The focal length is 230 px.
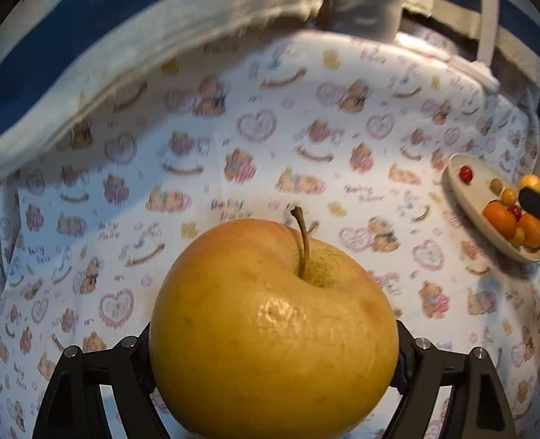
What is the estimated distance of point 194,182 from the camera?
0.693ft

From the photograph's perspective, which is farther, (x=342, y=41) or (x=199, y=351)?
(x=342, y=41)

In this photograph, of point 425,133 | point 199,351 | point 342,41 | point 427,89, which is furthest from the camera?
point 425,133

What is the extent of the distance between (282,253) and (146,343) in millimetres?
69

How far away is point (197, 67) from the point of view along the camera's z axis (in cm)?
14.5

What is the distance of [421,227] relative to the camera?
0.185 meters

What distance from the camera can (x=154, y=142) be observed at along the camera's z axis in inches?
7.18

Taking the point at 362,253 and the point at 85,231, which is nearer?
the point at 362,253

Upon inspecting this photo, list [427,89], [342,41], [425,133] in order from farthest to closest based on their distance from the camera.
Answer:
[425,133] > [427,89] > [342,41]

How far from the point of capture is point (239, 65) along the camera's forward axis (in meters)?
0.150

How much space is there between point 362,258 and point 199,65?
19.8 cm

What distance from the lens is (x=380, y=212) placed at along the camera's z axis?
198 millimetres

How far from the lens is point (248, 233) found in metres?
0.079

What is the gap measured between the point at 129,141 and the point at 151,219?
7.8cm

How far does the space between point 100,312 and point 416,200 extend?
316 mm

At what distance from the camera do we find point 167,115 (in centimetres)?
16.9

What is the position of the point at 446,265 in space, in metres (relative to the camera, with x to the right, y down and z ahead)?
(0.155, 0.038, 0.154)

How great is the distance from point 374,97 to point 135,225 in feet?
0.860

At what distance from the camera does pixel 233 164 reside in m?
0.214

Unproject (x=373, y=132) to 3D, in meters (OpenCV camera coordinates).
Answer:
(0.110, -0.095, 0.215)

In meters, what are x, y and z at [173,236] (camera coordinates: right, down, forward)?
(-0.082, 0.014, 0.183)

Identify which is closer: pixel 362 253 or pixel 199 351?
pixel 199 351

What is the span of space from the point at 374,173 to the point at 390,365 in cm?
21.6
